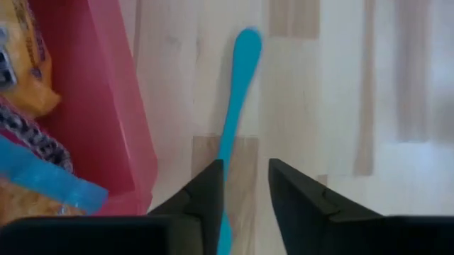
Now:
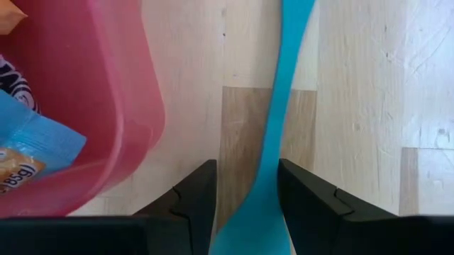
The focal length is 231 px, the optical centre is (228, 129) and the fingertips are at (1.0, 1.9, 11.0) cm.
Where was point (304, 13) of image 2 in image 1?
[246, 82]
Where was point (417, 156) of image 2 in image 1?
[327, 181]
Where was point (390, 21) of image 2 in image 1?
[306, 88]
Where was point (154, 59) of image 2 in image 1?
[146, 119]
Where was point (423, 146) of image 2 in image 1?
[331, 173]
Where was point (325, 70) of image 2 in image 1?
[263, 122]
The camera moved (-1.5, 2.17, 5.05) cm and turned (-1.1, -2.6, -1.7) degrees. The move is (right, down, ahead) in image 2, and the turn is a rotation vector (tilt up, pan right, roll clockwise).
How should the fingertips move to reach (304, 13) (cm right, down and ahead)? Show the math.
Same point in image 1: (246, 82)
Lens distortion: small
Without the rotation = (246, 82) rotated by (1.1, 2.6, 1.7) degrees = (258, 78)
Shift in y = 78 - 13 = 65 px
Pixels from centre = 78 - 129 = -51 px
Depth = (focal length · move down - pixels from centre · move ahead) / shift = (231 · 2.17 - (-51) · 5.05) / 65 = (501.27 - (-257.55)) / 65 = 758.82 / 65 = 11.7 cm
Right of the camera = (x - centre x) · depth / focal length = (304 - 228) · 11.7 / 231 = 3.8 cm
Down from the camera = (y - centre y) · depth / focal length = (13 - 129) · 11.7 / 231 = -5.9 cm
Offset = (right, down, depth) - fingertips = (3.8, -5.9, 11.7) - (1.0, 1.9, 11.0) = (2.8, -7.8, 0.7) cm
Between the fingers? no
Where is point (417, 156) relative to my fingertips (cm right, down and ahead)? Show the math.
Same point in image 1: (327, 181)
Lens distortion: small
Without the rotation = (327, 181) rotated by (1.1, 2.6, 1.7) degrees = (338, 180)
Shift in x = 338 - 417 = -79 px
Pixels from centre = 338 - 228 = 110 px
Depth = (focal length · move right - pixels from centre · move ahead) / shift = (231 · (-1.5) - 110 · 5.05) / (-79) = (-346.5 - 555.5) / (-79) = -902 / (-79) = 11.4 cm
Right of the camera ≈ 9.5 cm
Down from the camera ≈ 1.4 cm
Offset = (right, down, depth) - fingertips = (9.5, 1.4, 11.4) - (1.0, 1.9, 11.0) = (8.5, -0.5, 0.4) cm
Between the fingers? no
